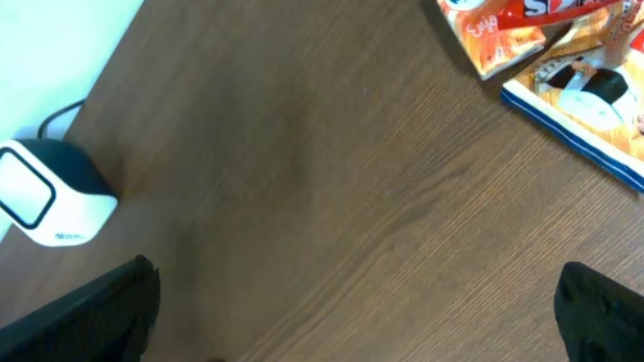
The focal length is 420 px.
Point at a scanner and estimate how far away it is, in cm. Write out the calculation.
Pixel: (44, 194)
Edge pixels: (4, 142), (95, 234)
Apparent span = √((95 - 4)² + (234 - 142)²) = 129 px
Physical span ≈ 14.4 cm
Distance = focal length × physical span / apparent span = 420 × 14.4 / 129 = 46.9 cm
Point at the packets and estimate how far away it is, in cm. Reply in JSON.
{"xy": [616, 16], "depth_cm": 28.5}
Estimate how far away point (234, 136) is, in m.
0.445
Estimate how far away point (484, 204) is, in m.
0.339
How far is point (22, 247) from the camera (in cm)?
59.1
